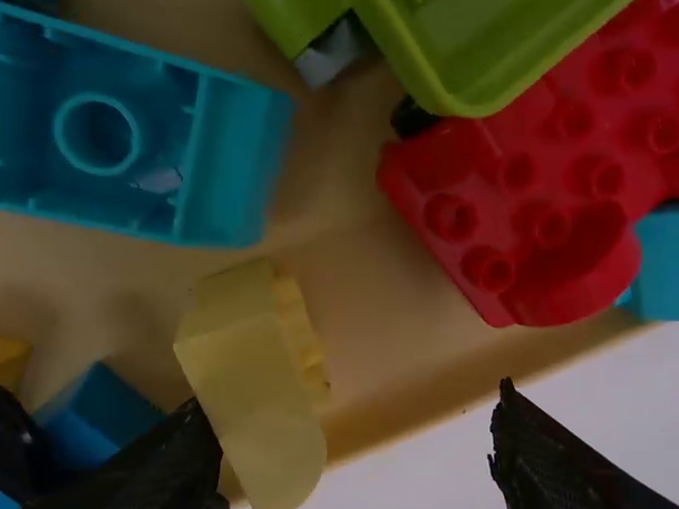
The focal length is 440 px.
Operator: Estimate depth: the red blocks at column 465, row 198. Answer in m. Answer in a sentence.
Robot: The estimated depth of the red blocks at column 465, row 198 from the camera is 0.088m.
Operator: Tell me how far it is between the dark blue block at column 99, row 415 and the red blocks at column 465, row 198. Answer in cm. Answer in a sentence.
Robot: The estimated distance from the red blocks at column 465, row 198 to the dark blue block at column 99, row 415 is 9.3cm.
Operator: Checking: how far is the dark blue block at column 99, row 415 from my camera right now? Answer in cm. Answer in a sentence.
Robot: The dark blue block at column 99, row 415 sits 9.8cm from the camera.
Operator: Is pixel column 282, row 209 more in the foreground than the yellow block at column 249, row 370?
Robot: No
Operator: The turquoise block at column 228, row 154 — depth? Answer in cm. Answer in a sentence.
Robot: The turquoise block at column 228, row 154 appears at a camera distance of 8.1cm.
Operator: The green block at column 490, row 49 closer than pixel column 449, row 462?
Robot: Yes
